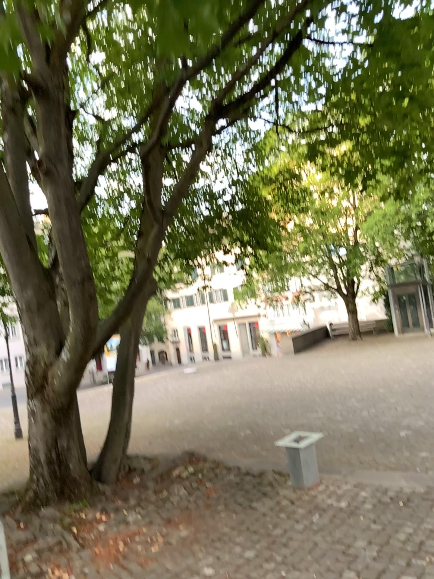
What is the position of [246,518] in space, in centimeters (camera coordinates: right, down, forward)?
(22, 178, 373)

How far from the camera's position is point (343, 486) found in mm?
4070

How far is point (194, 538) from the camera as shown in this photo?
3564mm

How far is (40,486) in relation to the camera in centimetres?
445

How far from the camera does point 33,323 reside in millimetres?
4301

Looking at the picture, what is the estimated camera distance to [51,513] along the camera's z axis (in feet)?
13.7

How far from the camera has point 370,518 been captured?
11.3 feet

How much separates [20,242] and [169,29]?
3403 millimetres

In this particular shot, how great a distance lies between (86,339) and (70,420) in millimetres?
1003

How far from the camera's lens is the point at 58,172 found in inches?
140

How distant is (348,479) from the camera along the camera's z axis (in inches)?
165

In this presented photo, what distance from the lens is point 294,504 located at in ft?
12.6

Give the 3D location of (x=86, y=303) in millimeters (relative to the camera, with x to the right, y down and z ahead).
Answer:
(-1057, 122, 3859)

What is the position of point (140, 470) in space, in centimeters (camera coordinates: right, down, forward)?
(-79, 186, 492)

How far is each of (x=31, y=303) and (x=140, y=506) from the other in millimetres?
2021
